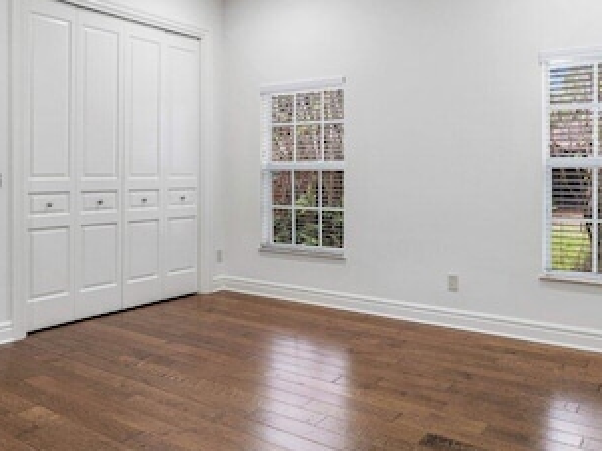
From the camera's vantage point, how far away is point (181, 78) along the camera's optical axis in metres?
5.24

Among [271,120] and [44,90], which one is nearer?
[44,90]

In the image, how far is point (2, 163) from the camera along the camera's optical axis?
3.85 meters

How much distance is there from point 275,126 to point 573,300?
108 inches

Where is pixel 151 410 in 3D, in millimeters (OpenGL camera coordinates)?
(-716, -861, -2925)

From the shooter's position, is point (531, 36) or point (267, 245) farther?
point (267, 245)

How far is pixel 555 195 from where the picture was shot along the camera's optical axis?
408 centimetres

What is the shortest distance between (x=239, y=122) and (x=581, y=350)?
129 inches

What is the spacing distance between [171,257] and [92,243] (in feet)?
2.88

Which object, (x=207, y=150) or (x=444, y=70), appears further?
(x=207, y=150)

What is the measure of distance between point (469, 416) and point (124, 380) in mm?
1779

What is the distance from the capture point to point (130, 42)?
4.70 m

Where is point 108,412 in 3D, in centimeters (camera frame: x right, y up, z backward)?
(-92, -87, -289)

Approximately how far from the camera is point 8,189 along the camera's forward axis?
3.90m

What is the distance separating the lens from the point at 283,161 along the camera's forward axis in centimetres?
536

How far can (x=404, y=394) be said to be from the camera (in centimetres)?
318

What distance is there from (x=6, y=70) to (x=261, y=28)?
7.69 ft

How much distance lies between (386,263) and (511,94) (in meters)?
1.57

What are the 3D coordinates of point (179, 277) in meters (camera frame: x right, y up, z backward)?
(-1.10, -0.44, -5.39)

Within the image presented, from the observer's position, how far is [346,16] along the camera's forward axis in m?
4.81

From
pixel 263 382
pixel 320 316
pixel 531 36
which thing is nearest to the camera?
pixel 263 382

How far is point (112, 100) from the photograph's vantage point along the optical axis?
15.1 feet

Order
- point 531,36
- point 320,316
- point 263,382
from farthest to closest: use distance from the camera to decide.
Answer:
point 320,316 → point 531,36 → point 263,382
